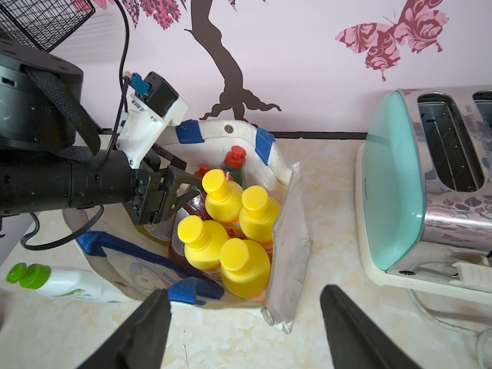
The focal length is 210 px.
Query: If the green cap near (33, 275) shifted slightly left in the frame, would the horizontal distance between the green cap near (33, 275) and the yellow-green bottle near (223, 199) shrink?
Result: no
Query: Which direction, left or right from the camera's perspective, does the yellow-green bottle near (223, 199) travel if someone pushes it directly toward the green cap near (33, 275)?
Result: left
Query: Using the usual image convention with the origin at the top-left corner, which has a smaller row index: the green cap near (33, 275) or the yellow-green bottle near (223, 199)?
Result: the yellow-green bottle
